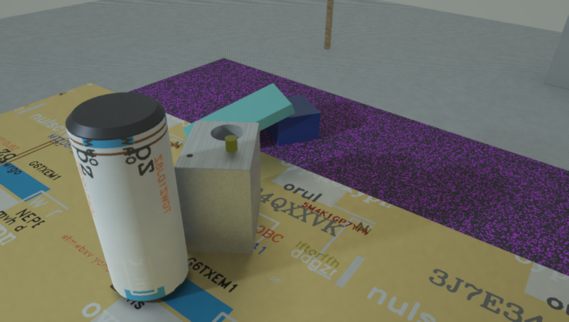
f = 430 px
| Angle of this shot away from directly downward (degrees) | 57 |
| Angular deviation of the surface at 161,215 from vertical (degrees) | 0 |
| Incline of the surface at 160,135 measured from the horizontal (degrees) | 90 |
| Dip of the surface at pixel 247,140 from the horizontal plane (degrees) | 0 |
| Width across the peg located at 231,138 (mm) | 9 |
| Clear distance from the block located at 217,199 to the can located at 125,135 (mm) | 5 |
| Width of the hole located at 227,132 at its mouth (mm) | 26 |
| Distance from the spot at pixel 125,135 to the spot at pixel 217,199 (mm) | 98 |
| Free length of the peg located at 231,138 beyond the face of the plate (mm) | 9 |
